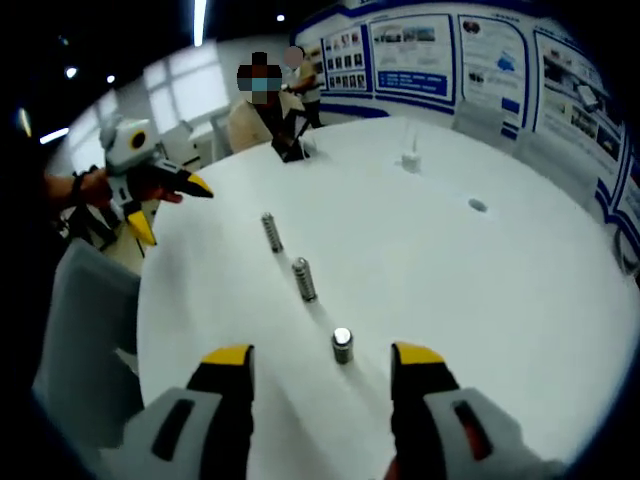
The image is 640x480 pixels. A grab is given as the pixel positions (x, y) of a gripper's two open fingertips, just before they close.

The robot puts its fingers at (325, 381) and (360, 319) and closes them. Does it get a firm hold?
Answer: Yes

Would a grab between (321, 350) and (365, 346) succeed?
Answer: Yes

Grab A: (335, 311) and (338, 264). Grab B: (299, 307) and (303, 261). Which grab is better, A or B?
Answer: B

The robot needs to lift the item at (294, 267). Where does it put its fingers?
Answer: [[286, 278], [325, 287]]

